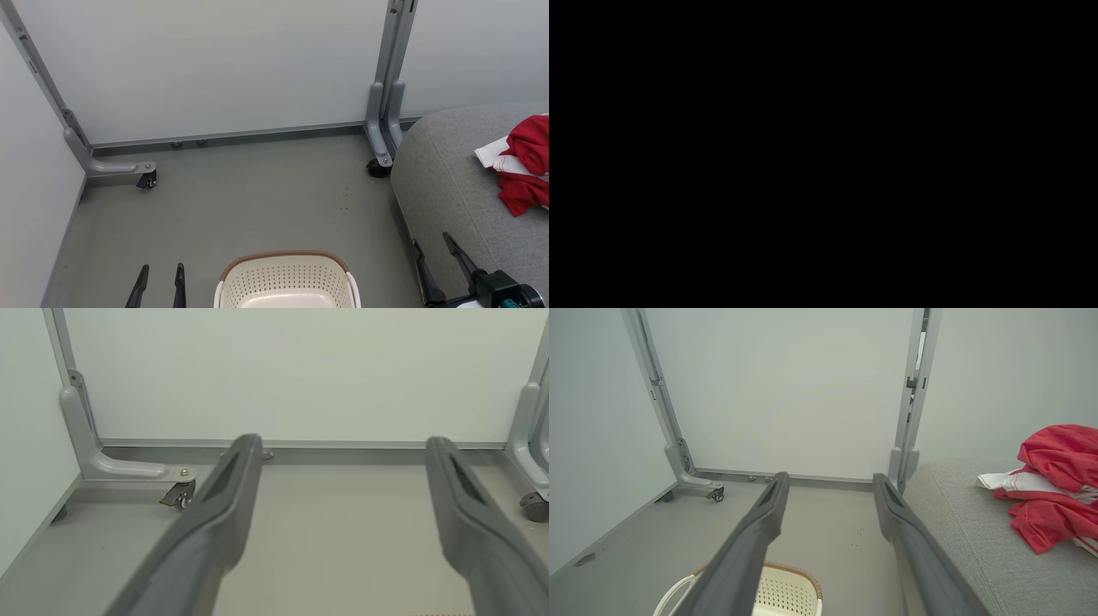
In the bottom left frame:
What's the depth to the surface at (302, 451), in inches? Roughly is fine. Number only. 41
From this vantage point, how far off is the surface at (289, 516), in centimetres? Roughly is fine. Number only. 85
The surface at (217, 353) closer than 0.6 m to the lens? No.
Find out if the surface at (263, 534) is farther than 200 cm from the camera No.
